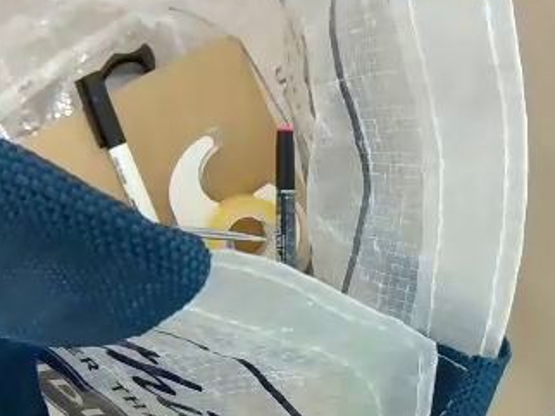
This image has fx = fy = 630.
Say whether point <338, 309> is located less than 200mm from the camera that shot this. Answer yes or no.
yes

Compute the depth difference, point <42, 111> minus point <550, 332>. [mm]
-114

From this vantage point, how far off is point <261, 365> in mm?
112

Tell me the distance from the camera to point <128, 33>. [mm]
352

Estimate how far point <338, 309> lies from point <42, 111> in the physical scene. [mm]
285

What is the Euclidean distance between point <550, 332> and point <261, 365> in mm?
406

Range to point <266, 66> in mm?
367

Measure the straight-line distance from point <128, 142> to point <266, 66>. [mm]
94

